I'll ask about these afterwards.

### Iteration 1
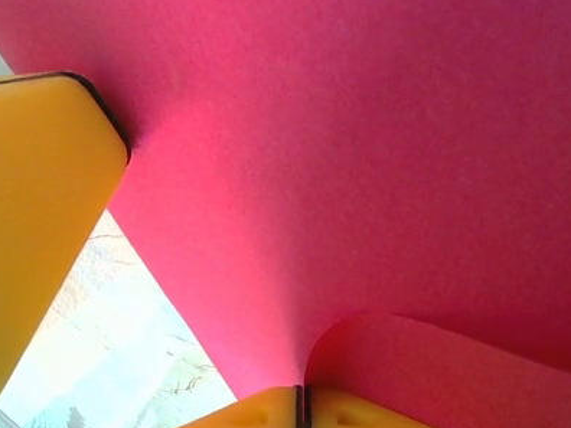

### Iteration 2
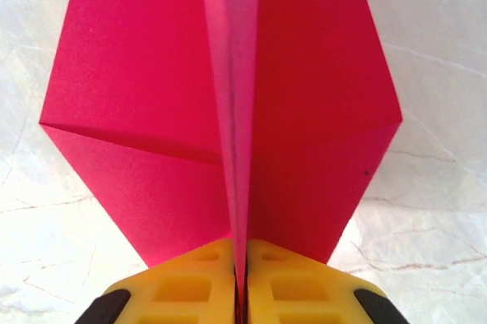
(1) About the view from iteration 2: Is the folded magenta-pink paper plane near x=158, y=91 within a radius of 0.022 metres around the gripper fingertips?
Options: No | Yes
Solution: No
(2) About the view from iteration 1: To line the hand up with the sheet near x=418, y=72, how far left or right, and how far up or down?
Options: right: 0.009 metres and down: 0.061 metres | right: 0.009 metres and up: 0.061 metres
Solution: right: 0.009 metres and up: 0.061 metres
